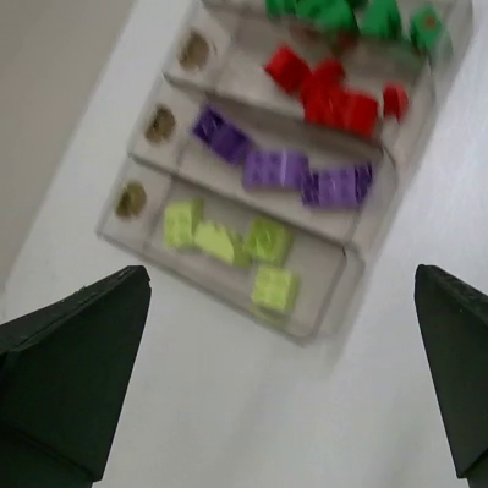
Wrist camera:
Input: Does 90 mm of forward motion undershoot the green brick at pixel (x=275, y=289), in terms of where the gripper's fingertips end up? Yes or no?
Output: yes
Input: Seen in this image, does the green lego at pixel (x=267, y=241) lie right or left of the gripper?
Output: left
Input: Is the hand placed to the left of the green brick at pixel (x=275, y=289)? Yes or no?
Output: no
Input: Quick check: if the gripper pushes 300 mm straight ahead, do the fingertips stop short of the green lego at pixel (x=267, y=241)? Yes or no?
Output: no
